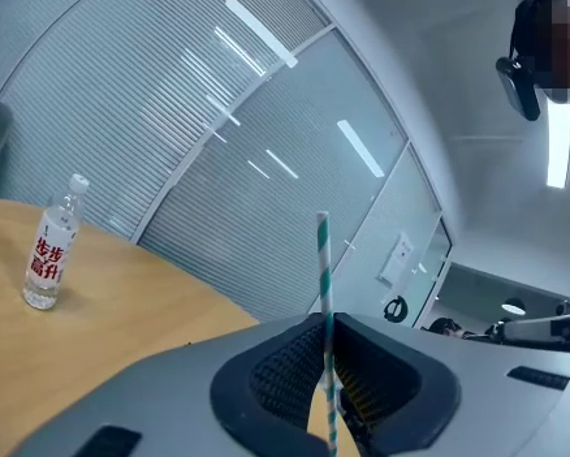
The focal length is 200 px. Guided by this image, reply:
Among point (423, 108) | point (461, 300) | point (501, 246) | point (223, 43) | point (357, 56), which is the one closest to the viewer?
point (223, 43)

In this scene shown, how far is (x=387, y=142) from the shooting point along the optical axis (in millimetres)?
1286

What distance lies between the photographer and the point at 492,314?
2387 mm

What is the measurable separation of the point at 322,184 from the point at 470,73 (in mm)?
2090

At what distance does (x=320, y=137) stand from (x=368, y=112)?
0.477 metres

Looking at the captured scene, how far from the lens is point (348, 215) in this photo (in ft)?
4.158

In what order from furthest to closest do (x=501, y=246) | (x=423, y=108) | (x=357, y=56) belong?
(x=501, y=246) → (x=423, y=108) → (x=357, y=56)

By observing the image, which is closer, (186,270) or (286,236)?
(186,270)

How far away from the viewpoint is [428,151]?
1.524m

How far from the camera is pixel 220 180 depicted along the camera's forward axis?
0.913 metres

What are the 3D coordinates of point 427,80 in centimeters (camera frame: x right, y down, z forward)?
(137.9, -152.0, 134.0)

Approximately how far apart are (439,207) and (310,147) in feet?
5.858

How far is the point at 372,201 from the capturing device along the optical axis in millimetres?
1337

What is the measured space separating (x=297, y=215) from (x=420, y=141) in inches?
56.14

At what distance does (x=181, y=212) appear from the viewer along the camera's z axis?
0.874 metres

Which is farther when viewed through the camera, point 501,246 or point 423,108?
point 501,246

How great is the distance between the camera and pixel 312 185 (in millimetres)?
1116

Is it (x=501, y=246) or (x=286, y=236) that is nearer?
(x=286, y=236)

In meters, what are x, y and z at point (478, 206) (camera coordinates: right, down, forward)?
(2.917, -0.304, 2.110)

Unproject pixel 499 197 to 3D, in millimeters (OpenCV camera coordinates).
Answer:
(2942, -401, 1736)

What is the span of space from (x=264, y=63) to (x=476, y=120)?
2.416m

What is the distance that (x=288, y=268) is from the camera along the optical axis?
1.164 meters

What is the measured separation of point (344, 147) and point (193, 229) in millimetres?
979
